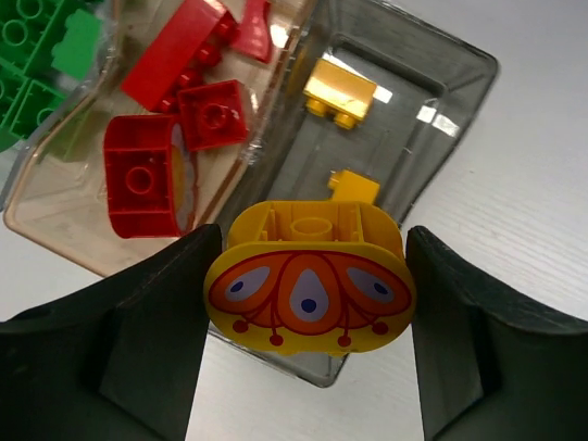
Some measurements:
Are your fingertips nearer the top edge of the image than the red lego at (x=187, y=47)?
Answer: No
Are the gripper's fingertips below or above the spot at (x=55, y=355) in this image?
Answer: Above
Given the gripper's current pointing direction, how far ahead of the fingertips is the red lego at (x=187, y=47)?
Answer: 9.9 cm
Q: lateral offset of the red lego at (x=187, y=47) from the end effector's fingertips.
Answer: Left: 6.1 cm
